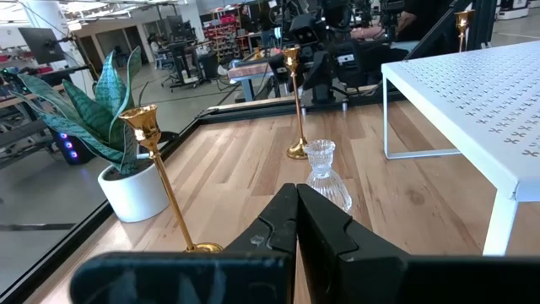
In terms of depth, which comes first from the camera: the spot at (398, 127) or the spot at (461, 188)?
spot at (461, 188)
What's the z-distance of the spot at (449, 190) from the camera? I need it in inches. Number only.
13.9
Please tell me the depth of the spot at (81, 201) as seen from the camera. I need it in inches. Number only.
92.7
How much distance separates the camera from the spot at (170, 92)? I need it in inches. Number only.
161.6
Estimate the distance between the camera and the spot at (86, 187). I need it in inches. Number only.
102.1
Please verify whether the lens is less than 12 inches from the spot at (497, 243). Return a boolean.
true
